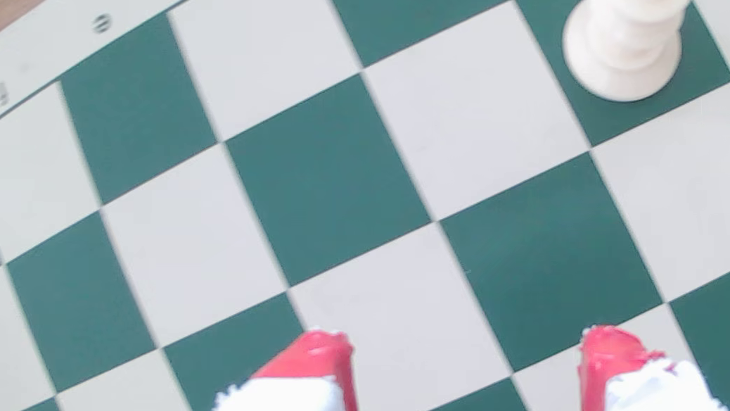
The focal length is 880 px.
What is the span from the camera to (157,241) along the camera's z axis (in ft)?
0.661

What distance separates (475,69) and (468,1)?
0.62 inches

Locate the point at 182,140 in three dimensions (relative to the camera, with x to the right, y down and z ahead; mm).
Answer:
(-44, -15, 201)

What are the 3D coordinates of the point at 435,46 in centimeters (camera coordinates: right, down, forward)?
(1.5, -3.5, 19.0)

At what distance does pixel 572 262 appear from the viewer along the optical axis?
0.597 ft

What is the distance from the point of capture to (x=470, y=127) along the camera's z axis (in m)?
0.187

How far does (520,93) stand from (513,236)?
1.22 inches

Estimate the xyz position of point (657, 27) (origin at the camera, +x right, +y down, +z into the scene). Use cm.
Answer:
(5.3, -3.3, 14.9)

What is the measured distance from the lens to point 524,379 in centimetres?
18.3

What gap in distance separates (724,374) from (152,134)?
5.65 inches

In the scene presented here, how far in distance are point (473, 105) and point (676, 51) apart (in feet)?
0.149

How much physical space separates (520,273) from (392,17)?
64mm

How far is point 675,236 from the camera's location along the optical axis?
17.8 cm

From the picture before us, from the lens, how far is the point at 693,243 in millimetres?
177

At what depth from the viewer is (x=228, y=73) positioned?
0.654 feet

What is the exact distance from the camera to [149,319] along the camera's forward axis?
201mm

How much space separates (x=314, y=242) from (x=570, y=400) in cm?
6.6

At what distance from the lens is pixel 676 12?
146 mm
